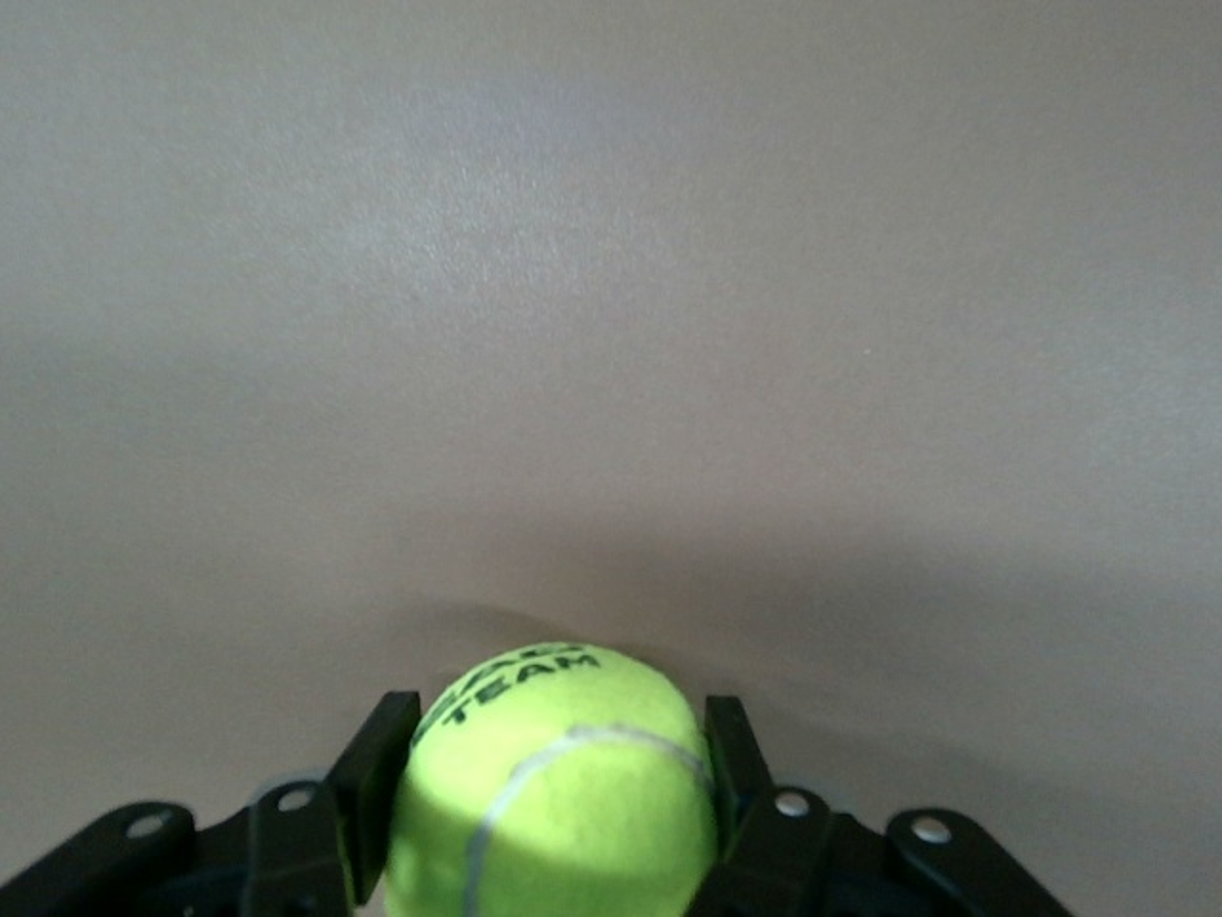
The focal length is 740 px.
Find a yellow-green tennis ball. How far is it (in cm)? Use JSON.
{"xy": [554, 797], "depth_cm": 12.0}
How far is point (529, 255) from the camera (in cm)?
17.0
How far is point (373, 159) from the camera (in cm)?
17.0
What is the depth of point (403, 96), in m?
0.17
